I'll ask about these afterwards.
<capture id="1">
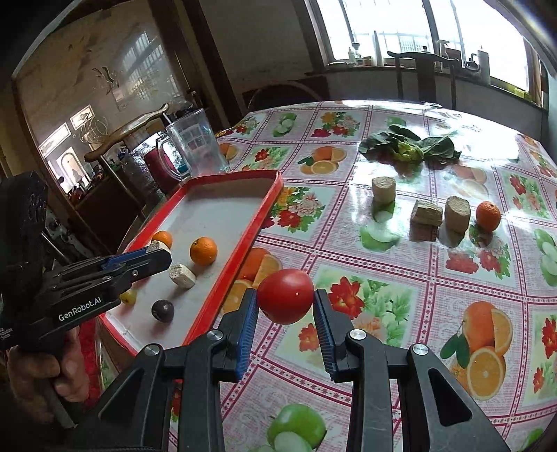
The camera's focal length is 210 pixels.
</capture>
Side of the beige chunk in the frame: right.
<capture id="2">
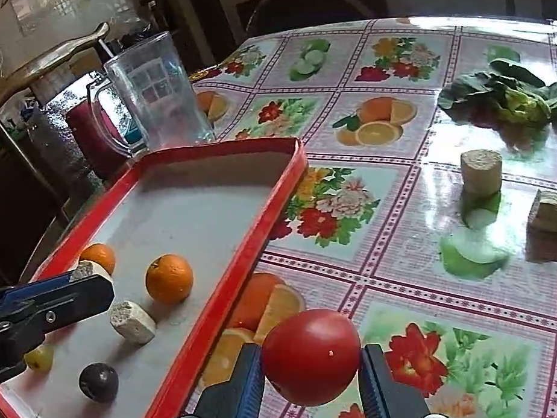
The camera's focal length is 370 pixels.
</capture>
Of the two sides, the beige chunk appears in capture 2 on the right.
